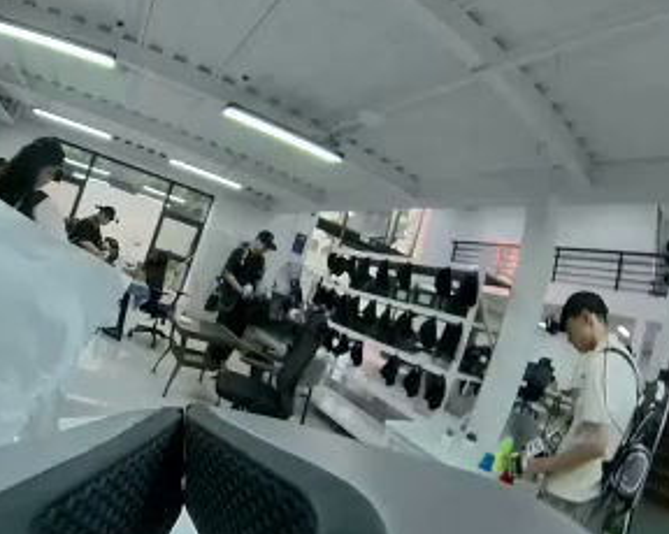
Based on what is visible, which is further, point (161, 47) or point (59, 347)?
point (161, 47)

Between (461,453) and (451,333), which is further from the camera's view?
(451,333)

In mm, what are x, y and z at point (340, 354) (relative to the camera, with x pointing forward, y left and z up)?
(3798, -81, -906)

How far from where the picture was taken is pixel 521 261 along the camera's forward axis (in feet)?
10.334

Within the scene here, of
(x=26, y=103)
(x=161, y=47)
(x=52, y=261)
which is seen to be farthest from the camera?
(x=26, y=103)

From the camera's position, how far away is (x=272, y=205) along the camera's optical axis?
16.774 ft

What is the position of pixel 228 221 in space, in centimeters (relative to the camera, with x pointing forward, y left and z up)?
(484.5, 146.9, 64.1)

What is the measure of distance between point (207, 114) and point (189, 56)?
1.065m

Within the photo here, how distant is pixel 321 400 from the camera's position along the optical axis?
157.69 inches

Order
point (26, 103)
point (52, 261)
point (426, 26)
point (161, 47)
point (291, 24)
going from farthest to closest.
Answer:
point (26, 103) → point (161, 47) → point (291, 24) → point (426, 26) → point (52, 261)

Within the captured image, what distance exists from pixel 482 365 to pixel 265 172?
3432 millimetres

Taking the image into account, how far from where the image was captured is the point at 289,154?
4.256 meters

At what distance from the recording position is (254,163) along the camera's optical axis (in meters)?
4.644

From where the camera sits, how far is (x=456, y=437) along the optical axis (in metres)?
1.921

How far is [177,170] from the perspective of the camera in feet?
14.532

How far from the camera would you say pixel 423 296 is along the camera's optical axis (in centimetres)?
337.9

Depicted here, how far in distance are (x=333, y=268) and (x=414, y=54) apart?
2613 millimetres

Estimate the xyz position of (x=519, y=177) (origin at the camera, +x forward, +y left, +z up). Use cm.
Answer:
(333.6, -175.0, 77.8)

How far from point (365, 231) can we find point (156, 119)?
3700 mm

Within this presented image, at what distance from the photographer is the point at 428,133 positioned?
311.9 centimetres

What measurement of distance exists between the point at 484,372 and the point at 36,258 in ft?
11.306

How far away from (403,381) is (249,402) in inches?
52.66

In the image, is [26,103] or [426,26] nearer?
[426,26]
